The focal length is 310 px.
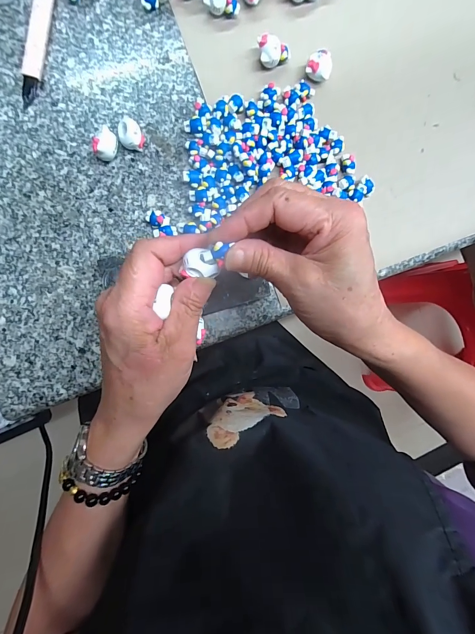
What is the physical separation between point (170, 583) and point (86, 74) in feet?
1.384

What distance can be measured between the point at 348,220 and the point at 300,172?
17.9 centimetres

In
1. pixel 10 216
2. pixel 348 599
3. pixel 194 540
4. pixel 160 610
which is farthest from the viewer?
pixel 10 216

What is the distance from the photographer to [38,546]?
23.0cm

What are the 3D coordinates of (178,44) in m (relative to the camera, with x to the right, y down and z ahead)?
(-0.061, -0.279, 0.314)

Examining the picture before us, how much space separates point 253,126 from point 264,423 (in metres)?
0.281

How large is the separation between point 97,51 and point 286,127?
0.201m

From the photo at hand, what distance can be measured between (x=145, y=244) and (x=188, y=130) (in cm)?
18.8

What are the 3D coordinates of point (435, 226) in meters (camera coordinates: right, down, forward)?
(0.224, -0.103, 0.348)

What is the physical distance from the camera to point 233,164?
0.306 metres

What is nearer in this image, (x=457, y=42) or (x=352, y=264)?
(x=352, y=264)

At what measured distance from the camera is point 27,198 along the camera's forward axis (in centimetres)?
28.9

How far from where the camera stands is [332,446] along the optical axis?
217mm

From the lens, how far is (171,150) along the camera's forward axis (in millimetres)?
310

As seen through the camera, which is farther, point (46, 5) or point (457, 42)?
point (457, 42)

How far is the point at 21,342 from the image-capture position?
0.929ft

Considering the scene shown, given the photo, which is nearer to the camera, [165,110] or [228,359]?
[165,110]

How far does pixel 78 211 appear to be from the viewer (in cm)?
29.6

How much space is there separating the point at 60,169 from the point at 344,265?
28.4 cm

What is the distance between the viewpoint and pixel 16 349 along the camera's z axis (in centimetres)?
28.2

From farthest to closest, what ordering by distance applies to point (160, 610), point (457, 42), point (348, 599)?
point (457, 42) > point (160, 610) > point (348, 599)

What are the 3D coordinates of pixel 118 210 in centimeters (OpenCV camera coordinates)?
(-11.6, -10.4, 30.1)

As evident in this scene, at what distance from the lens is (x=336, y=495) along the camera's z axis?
0.595 ft
